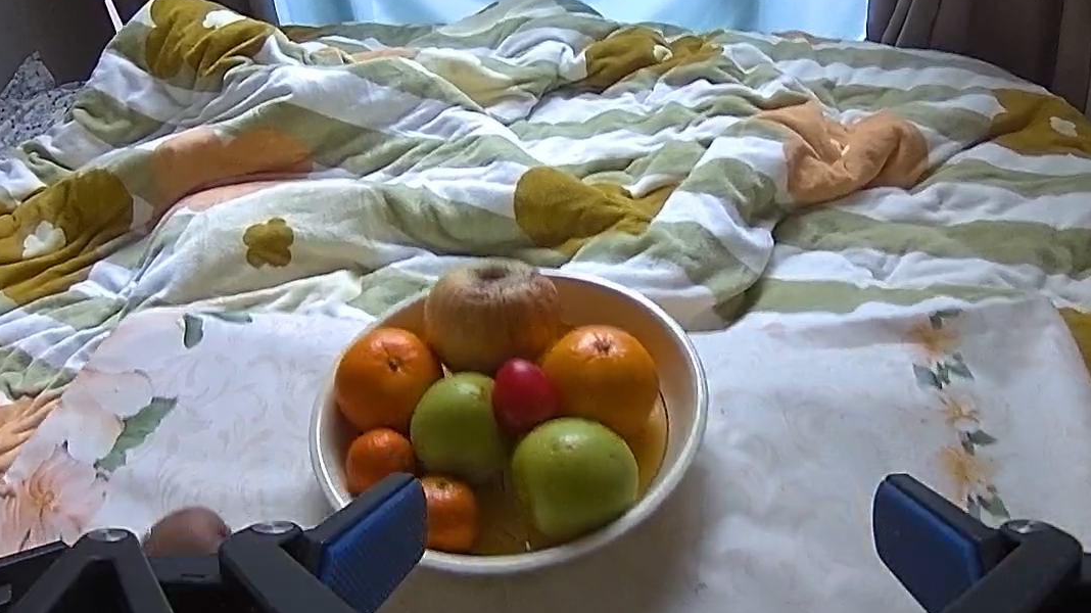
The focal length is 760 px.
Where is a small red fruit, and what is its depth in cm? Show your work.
Position in the image: (523, 396)
Endpoints: (493, 410), (548, 379)
Apparent span = sqrt((548 - 493)^2 + (410 - 379)^2) = 63 px
True span ≈ 2.9 cm
Depth = focal length * true span / apparent span = 760 * 2.9 / 63 = 35.0 cm
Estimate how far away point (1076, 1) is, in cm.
112.9
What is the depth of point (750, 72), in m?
1.114
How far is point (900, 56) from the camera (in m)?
1.182
